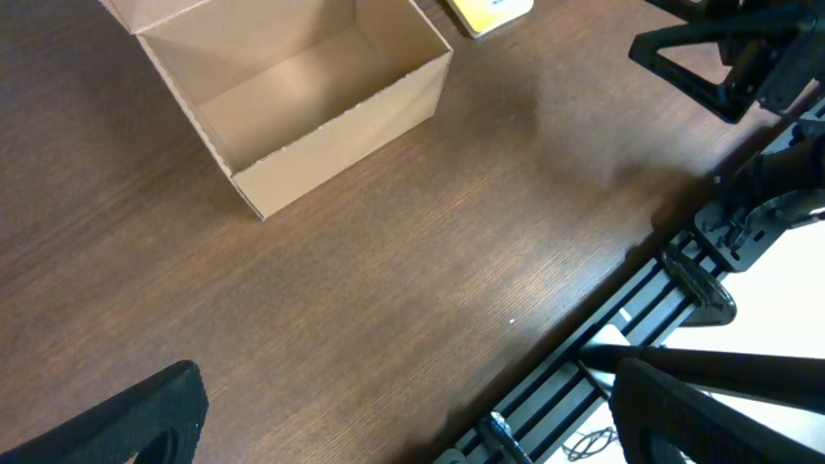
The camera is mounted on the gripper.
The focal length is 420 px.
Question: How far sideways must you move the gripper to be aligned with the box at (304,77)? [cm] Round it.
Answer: left by 11 centimetres

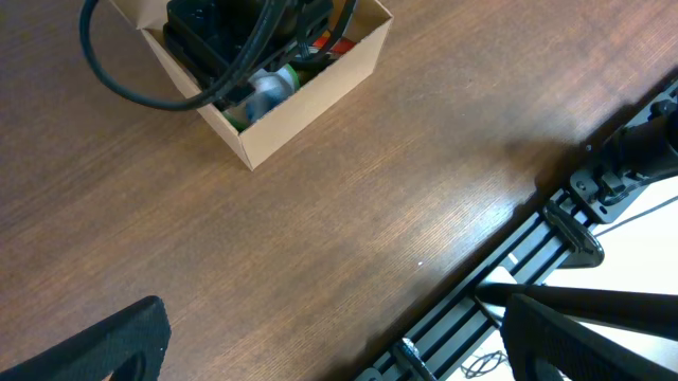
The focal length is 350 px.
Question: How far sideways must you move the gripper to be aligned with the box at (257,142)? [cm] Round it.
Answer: left by 8 centimetres

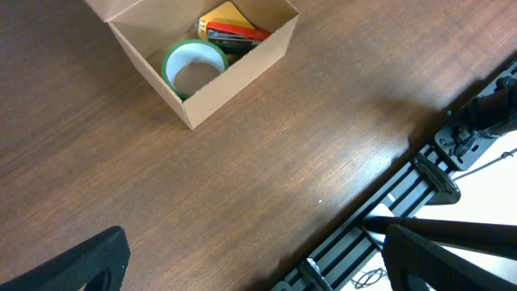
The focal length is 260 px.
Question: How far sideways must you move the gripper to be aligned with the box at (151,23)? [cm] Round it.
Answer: left by 14 centimetres

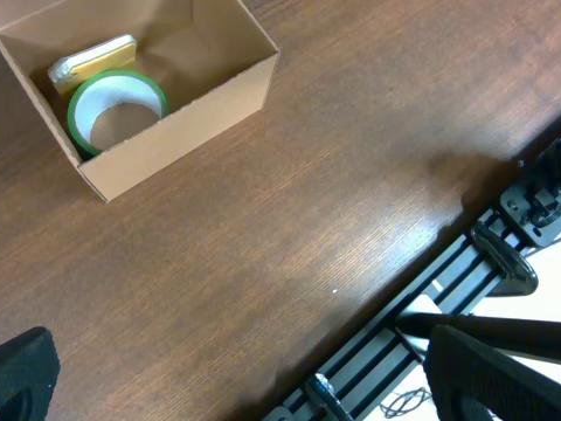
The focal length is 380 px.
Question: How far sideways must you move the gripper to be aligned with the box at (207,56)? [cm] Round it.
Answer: left by 4 centimetres

